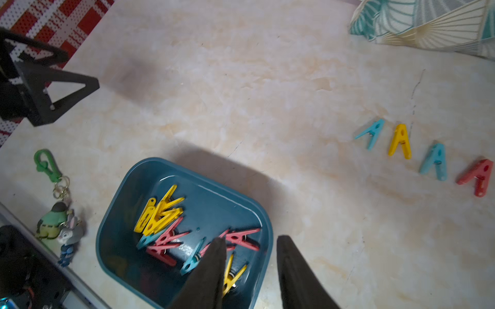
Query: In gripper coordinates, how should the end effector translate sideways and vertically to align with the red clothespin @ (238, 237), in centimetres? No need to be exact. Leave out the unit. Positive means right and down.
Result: [-2, 15]
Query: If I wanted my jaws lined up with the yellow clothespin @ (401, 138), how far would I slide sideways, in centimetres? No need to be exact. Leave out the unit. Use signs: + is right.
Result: 25
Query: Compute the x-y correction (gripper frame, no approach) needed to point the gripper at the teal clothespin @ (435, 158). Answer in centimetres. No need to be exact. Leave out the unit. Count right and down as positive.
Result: [30, 4]
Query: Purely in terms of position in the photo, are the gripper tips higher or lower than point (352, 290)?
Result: higher
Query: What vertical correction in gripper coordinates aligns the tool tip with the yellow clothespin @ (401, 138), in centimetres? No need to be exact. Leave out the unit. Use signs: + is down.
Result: 2
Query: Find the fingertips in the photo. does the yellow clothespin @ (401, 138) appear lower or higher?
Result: higher
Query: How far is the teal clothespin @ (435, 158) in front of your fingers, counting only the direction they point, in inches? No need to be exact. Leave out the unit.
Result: 7
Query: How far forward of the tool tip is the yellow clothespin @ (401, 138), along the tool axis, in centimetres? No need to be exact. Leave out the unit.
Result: 21
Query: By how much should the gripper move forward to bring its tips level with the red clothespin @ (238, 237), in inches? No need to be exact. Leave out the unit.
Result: 5
